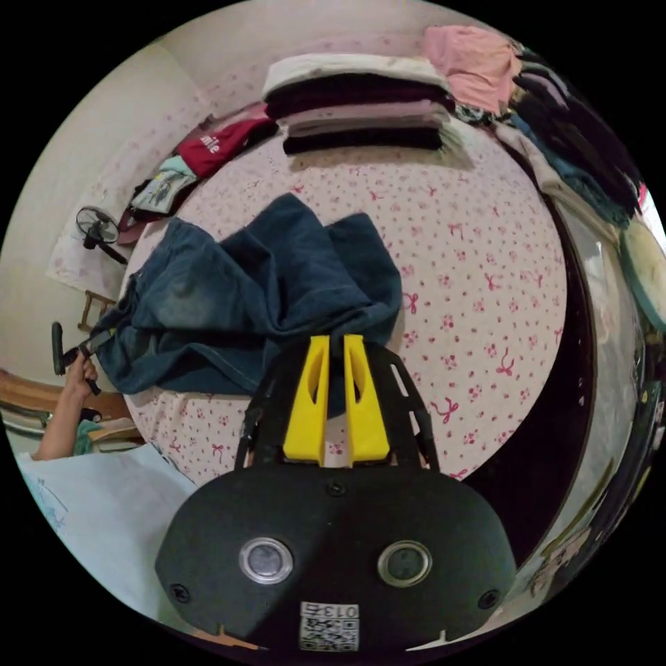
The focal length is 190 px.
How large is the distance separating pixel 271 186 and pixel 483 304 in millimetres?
416

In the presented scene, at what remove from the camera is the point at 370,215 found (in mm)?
242

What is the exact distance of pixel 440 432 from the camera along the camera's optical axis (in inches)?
6.83

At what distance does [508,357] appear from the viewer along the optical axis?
169mm

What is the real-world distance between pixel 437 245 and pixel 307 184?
25.0 centimetres

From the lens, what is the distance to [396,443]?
2.42 inches

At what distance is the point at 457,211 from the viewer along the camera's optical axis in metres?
0.215

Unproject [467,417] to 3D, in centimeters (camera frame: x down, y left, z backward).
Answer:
(8.5, -14.3, -16.9)

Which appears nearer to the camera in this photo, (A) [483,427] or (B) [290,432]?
(B) [290,432]

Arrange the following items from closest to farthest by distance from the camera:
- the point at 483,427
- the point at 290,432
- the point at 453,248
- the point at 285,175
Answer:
the point at 290,432, the point at 483,427, the point at 453,248, the point at 285,175

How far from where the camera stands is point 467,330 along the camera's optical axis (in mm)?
187

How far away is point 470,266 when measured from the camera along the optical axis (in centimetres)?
19.8

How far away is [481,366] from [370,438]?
0.186 metres

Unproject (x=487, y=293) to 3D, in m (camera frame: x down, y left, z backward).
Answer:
(-0.054, -0.185, -0.188)

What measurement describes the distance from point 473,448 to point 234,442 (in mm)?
293

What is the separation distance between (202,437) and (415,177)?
538 millimetres

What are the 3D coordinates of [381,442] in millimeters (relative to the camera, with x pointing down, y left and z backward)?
(37, -17, -62)

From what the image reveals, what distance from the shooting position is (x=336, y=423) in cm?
19.6

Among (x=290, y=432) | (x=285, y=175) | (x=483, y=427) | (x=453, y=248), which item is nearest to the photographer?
(x=290, y=432)

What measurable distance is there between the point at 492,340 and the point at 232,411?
334mm

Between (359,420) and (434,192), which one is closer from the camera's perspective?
(359,420)

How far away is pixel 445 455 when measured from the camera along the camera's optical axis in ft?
0.545

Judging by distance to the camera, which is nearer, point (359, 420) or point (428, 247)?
point (359, 420)
